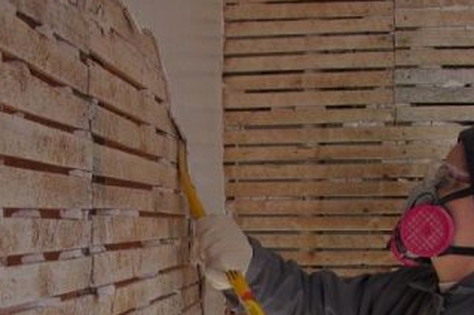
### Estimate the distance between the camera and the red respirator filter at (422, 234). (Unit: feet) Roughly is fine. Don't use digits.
five feet

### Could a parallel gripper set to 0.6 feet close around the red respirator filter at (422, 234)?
yep

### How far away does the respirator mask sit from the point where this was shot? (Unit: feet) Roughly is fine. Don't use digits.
five feet

